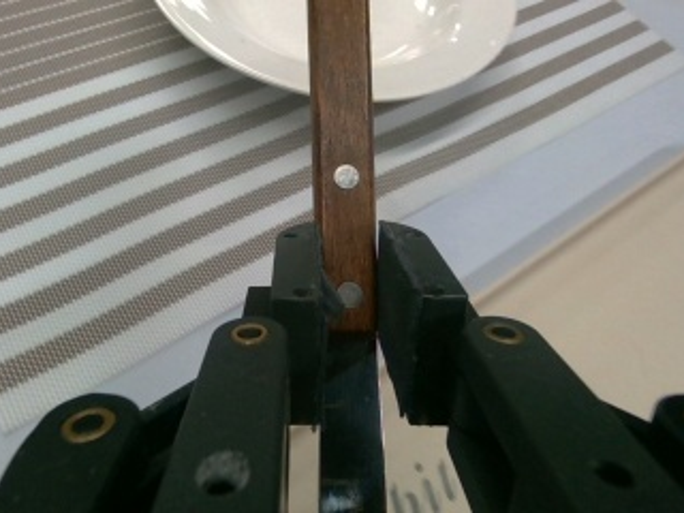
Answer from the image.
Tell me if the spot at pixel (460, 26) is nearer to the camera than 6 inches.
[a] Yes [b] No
b
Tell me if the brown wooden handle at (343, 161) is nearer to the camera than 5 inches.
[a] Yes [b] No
a
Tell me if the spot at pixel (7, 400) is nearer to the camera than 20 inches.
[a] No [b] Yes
b
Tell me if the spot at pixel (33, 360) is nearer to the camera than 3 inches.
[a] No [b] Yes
a
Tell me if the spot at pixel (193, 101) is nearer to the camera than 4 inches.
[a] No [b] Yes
a
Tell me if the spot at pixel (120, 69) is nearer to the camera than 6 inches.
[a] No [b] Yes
a
